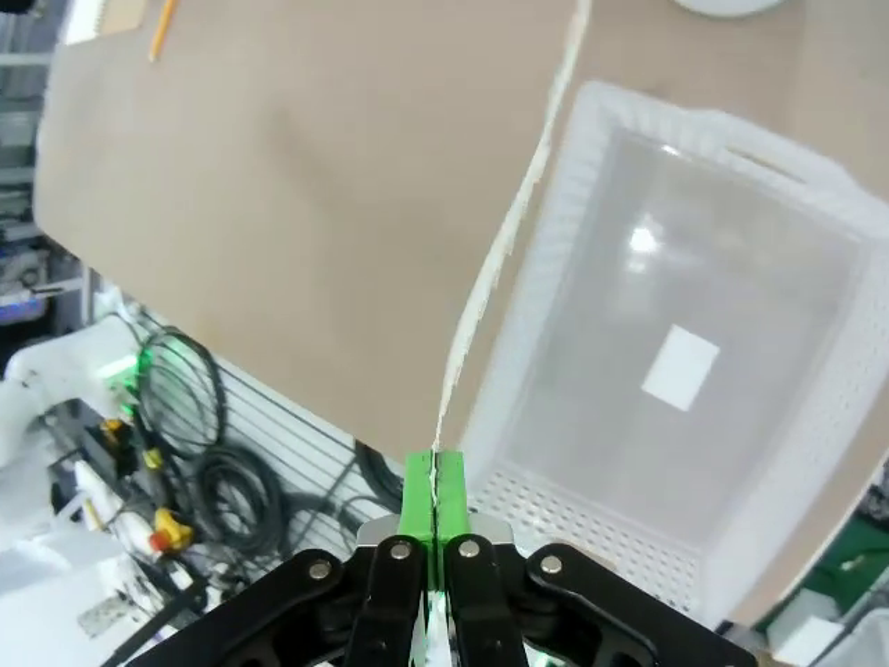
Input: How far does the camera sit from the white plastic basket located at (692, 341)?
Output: 0.305 m
